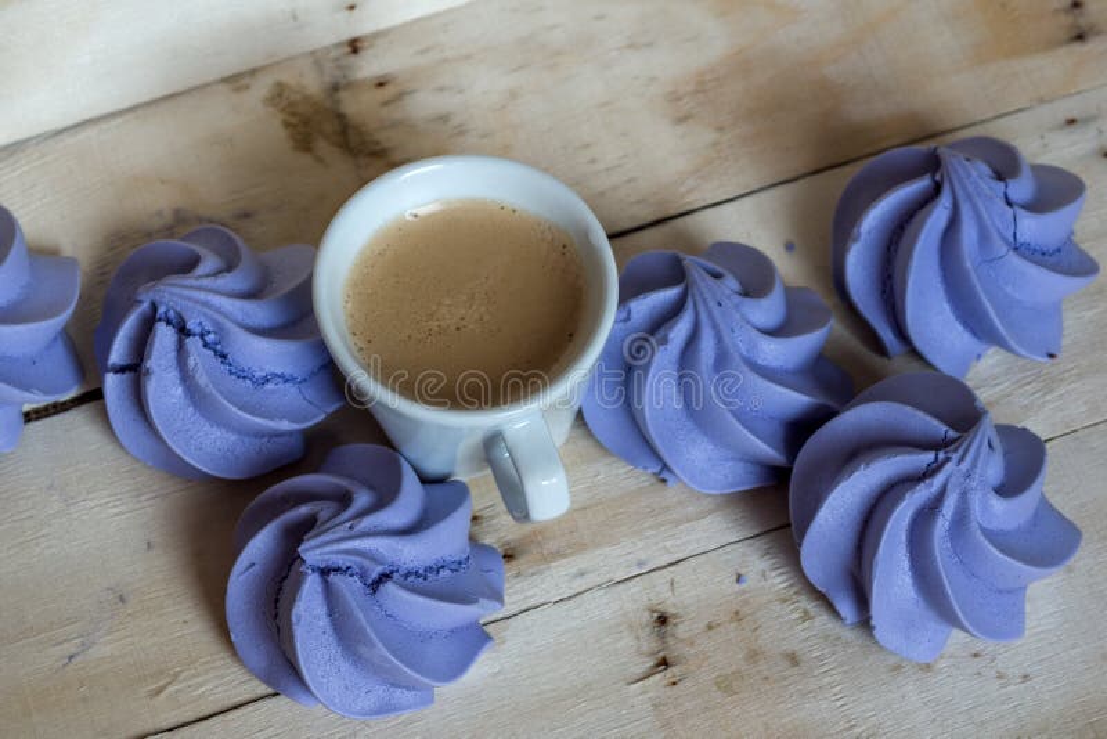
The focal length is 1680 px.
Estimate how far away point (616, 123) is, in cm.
42.7
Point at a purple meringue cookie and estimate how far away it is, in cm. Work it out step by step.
Location: (926, 516)
Edges: (837, 417), (1023, 630)
Apparent size = √((1023 − 837)² + (630 − 417)²) = 283 px
Actual size ≈ 6.2 cm
Distance = focal length × actual size ÷ apparent size = 1680 × 6.2 ÷ 283 = 36.8 cm
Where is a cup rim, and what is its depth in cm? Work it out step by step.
Location: (464, 414)
Edges: (312, 298), (616, 306)
Apparent size = √((616 − 312)² + (306 − 298)²) = 304 px
Actual size ≈ 6.3 cm
Distance = focal length × actual size ÷ apparent size = 1680 × 6.3 ÷ 304 = 34.8 cm
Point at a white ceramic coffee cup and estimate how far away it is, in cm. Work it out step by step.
Location: (473, 428)
Edges: (429, 159), (523, 519)
Apparent size = √((523 − 429)² + (519 − 159)²) = 372 px
Actual size ≈ 8.0 cm
Distance = focal length × actual size ÷ apparent size = 1680 × 8.0 ÷ 372 = 36.1 cm
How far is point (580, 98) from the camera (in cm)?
42.9
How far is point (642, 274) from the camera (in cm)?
39.3
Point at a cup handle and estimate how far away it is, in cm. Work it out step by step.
Location: (527, 469)
Edges: (512, 424), (544, 519)
Apparent size = √((544 − 512)² + (519 − 424)²) = 100 px
Actual size ≈ 2.1 cm
Distance = focal length × actual size ÷ apparent size = 1680 × 2.1 ÷ 100 = 35.3 cm
